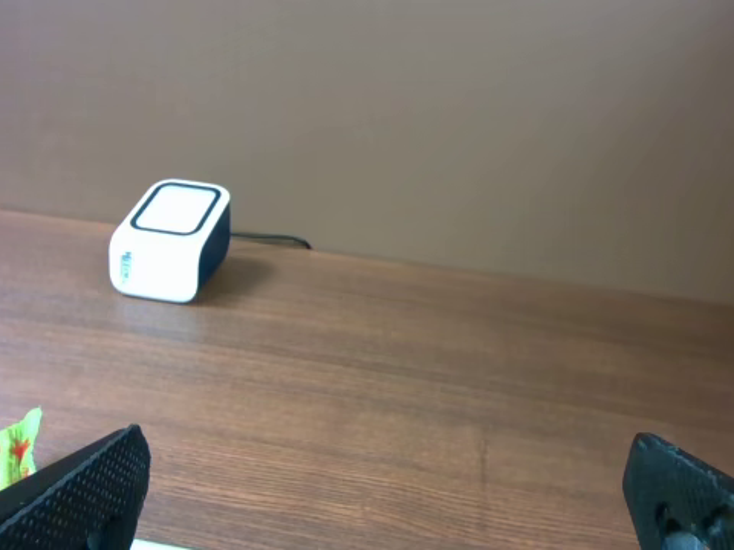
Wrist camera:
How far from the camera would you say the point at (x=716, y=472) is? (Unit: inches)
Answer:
2.8 inches
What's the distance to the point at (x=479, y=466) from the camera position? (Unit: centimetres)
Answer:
33.6 centimetres
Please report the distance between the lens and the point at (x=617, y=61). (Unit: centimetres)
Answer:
50.8 centimetres
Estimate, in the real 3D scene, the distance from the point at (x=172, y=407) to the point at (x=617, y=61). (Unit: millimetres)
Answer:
536 millimetres
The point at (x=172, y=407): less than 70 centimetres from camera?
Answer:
yes
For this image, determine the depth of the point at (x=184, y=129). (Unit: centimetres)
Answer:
59.8 centimetres
